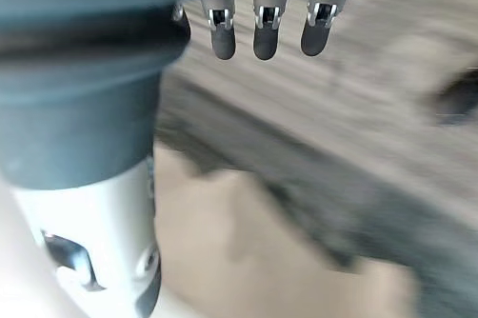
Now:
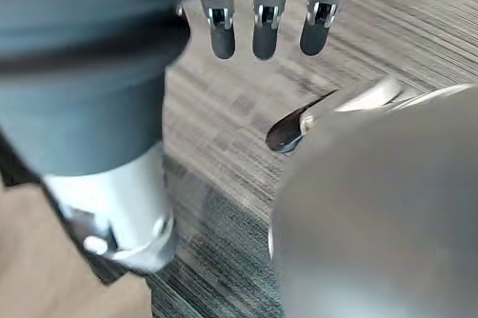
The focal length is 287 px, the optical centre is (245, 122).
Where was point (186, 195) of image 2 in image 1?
[363, 200]
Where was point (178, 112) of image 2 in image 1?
[332, 109]
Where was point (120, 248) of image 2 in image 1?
moved
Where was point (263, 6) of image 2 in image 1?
on the gripper
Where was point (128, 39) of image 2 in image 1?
on the gripper
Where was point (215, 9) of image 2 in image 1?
on the gripper
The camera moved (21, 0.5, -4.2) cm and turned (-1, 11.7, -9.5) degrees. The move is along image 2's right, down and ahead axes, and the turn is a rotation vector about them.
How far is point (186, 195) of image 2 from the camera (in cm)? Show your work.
Same point in image 1: (363, 200)
Lens distortion: small
Corrected for the turn = (363, 200) rotated by (1, -11.7, 9.5) degrees = (286, 203)
Shift in x = 286 - 186 = 100 px
Pixels from centre = 286 - 245 = 41 px
Depth = (focal length × move right - pixels from centre × move ahead) / shift = (287 × 21 - 41 × (-4.2)) / 100 = (6027 - (-172.2)) / 100 = 6199.2 / 100 = 62.0 cm
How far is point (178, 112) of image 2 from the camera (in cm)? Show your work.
Same point in image 1: (332, 109)
Lens distortion: small
Corrected for the turn = (332, 109) rotated by (1, -11.7, 9.5) degrees = (273, 114)
Shift in x = 273 - 178 = 95 px
Pixels from centre = 273 - 245 = 28 px
Depth = (focal length × move right - pixels from centre × move ahead) / shift = (287 × 21 - 28 × (-4.2)) / 95 = (6027 - (-117.6)) / 95 = 6144.6 / 95 = 64.7 cm
